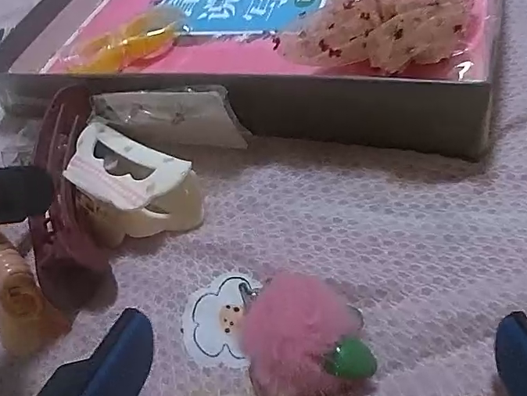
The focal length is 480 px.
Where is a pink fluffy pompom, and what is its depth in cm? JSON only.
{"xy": [295, 320], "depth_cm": 12.7}
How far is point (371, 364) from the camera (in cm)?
12.8
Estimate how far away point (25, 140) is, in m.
0.252
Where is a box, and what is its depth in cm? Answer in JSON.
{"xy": [430, 108], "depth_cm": 17.6}
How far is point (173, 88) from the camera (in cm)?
19.5
